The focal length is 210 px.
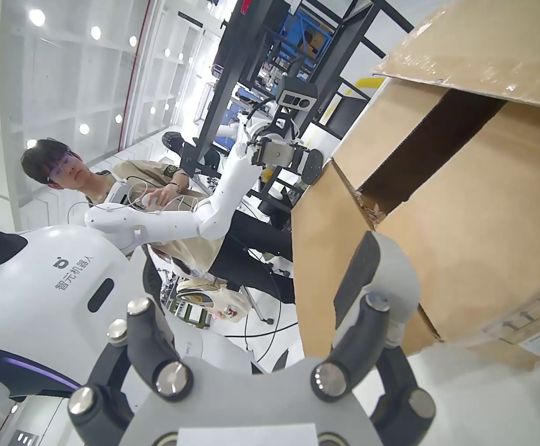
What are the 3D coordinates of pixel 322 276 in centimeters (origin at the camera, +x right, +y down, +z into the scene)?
(5.7, 6.1, 23.7)

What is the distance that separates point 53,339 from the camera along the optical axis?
27.6cm

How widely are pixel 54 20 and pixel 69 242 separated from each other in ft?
15.057

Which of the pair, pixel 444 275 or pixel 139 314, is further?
pixel 444 275

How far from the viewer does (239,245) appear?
105.7 centimetres

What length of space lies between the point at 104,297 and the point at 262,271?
0.784 meters

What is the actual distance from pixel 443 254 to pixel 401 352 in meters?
0.088

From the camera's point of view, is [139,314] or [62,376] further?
[62,376]

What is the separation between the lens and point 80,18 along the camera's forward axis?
112.79 inches

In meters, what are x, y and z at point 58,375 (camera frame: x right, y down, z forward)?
(-0.299, 0.216, 0.270)

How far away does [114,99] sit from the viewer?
4.264 metres

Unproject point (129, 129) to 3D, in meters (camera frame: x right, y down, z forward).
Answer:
(-3.233, -2.122, 4.720)

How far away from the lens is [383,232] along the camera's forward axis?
0.187 meters

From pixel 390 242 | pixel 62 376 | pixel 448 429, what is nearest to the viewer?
pixel 390 242

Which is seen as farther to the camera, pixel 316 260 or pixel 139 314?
pixel 316 260

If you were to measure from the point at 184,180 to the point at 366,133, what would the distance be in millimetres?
925

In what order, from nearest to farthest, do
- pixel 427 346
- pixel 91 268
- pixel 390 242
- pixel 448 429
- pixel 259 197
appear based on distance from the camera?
pixel 390 242
pixel 427 346
pixel 448 429
pixel 91 268
pixel 259 197

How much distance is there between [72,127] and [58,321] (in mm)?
5119

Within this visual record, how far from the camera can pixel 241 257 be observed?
40.81 inches

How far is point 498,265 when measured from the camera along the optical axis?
104mm

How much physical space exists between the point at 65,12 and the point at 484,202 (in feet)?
16.644

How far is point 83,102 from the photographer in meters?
3.656

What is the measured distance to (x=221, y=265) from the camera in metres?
1.000
